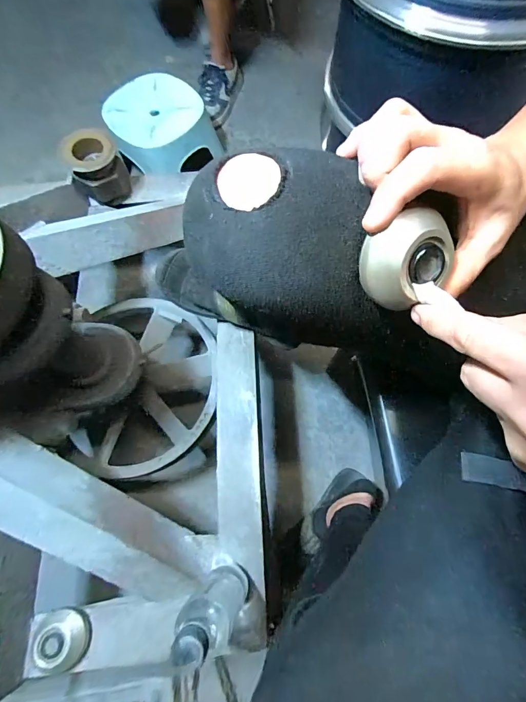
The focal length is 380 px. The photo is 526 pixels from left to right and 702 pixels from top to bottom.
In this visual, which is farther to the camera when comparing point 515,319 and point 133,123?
point 133,123

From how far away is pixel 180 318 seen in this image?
0.74m

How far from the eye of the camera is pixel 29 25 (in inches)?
46.60

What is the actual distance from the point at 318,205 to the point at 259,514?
18.57 inches

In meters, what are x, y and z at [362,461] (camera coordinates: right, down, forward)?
(0.224, 0.230, 0.824)

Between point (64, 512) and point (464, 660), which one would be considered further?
point (64, 512)

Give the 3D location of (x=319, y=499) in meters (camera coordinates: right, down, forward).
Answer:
(0.127, 0.298, 0.809)

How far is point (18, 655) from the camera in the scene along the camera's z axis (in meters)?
0.50

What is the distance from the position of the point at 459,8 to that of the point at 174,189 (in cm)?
54.1

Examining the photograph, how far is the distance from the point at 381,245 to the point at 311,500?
2.315 feet

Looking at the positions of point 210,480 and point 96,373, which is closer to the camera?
point 96,373

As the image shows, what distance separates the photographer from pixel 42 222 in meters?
0.59

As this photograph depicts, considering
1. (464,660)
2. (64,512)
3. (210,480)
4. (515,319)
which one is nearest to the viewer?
(515,319)

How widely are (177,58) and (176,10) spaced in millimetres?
251

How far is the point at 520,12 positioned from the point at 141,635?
97.7 centimetres

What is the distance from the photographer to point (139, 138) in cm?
87.5

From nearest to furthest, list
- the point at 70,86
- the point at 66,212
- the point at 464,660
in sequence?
the point at 464,660 < the point at 66,212 < the point at 70,86

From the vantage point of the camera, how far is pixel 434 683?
1.023 feet

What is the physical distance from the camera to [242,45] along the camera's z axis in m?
1.04

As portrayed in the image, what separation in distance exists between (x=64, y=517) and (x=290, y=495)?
451mm

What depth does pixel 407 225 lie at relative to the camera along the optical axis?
0.661ft

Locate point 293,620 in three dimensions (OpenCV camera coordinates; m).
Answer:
(0.037, 0.264, 0.410)

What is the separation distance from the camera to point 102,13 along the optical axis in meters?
1.19
